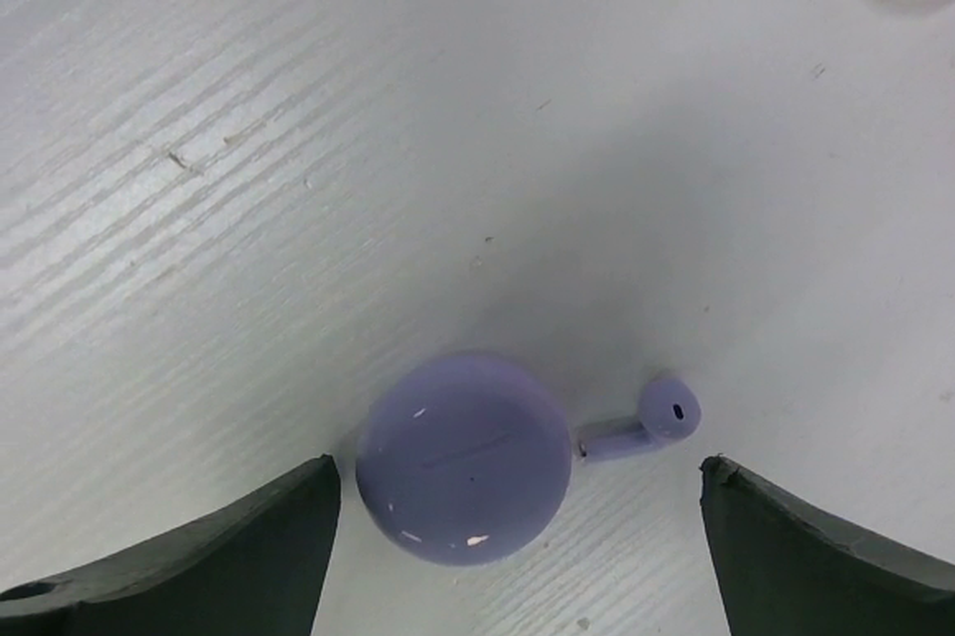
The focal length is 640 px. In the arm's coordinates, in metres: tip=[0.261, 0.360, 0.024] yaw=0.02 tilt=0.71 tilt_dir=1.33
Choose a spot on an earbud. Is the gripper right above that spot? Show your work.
Earbud: pixel (646, 420)
Spot straight below the gripper: (518, 470)
Error right in the picture: about 0.033 m
Error up in the picture: about 0.009 m
Picture right, in the arm's axes = (cos(yaw), sin(yaw)) = (cos(0.02), sin(0.02)) = (1.000, 0.020)
Picture up, in the arm's axes = (-sin(yaw), cos(yaw)) = (-0.020, 1.000)
Move = error right * picture right + error up * picture up = 0.033 * (1.000, 0.020) + 0.009 * (-0.020, 1.000) = (0.033, 0.010) m
New position = tip + move = (0.261, 0.360) + (0.033, 0.010) = (0.294, 0.370) m
Distance to move = sqrt(0.033^2 + 0.010^2) = 0.034 m
Lined up (within 0.02 m)? 0.034 >= 0.02, so no
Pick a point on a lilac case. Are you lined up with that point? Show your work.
Lilac case: pixel (466, 480)
Spot straight below the gripper: (518, 470)
Error right in the picture: about -0.014 m
Error up in the picture: about 0.001 m
Picture right, in the arm's axes = (cos(yaw), sin(yaw)) = (cos(0.02), sin(0.02)) = (1.000, 0.020)
Picture up, in the arm's axes = (-sin(yaw), cos(yaw)) = (-0.020, 1.000)
Move = error right * picture right + error up * picture up = -0.014 * (1.000, 0.020) + 0.001 * (-0.020, 1.000) = (-0.014, 0.001) m
New position = tip + move = (0.261, 0.360) + (-0.014, 0.001) = (0.247, 0.361) m
Distance to move = sqrt((-0.014)^2 + 0.001^2) = 0.014 m
Lined up (within 0.02 m)? 0.014 < 0.02, so yes
